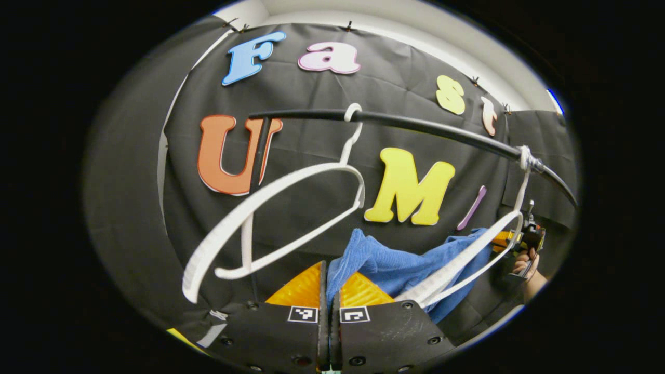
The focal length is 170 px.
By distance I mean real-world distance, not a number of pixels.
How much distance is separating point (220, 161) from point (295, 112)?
37.0 cm

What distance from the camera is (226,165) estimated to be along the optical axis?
44.5 cm

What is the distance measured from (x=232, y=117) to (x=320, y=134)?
0.300 m

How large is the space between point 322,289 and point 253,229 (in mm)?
485

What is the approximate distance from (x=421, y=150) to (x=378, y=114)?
42.9 cm

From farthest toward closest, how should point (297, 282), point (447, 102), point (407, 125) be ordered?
1. point (447, 102)
2. point (407, 125)
3. point (297, 282)

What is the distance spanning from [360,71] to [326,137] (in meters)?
0.318

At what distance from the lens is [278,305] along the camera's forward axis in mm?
61

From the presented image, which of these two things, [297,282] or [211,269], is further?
[211,269]

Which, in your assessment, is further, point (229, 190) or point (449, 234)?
point (449, 234)

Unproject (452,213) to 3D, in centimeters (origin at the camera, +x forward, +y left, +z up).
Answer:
(57.9, -52.2, -11.4)

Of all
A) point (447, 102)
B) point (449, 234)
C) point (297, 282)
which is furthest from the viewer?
point (449, 234)

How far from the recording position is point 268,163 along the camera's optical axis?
46.8 cm

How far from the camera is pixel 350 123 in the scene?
18.56 inches

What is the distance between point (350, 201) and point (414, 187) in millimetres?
230

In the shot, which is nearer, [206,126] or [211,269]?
[206,126]

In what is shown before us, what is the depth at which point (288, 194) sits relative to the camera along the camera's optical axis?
19.05 inches

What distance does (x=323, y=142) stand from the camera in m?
0.476

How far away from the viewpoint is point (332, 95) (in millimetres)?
450

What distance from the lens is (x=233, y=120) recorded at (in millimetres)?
415

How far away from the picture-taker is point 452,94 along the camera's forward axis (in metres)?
0.453

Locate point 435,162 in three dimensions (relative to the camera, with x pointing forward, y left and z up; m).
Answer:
(0.518, -0.377, 0.114)

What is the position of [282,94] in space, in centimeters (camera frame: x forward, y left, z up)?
(43.2, 15.9, 34.6)
